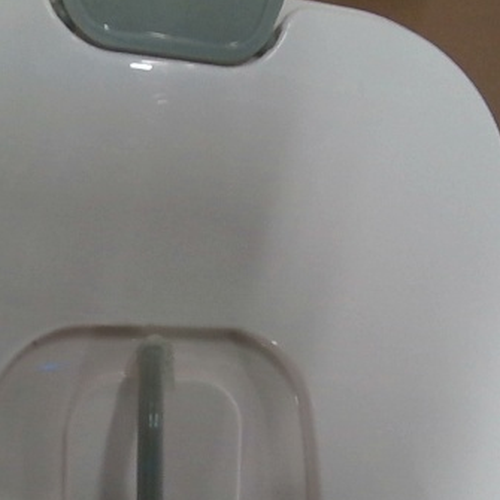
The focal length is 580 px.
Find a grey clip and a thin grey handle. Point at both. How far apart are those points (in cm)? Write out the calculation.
Grey clip: pixel (167, 12), depth ≈ 17.1 cm
Thin grey handle: pixel (154, 461), depth ≈ 15.1 cm
Gap in the image plane ≈ 12.9 cm
Depth gap = 17.1 - 15.1 = 2.0 cm
Total distance = √(gap in the image plane² + depth gap²) = √(12.9² + 2.0²) = 13.1 cm
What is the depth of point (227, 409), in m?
0.197
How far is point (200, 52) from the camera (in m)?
0.175
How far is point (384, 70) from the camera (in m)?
0.184
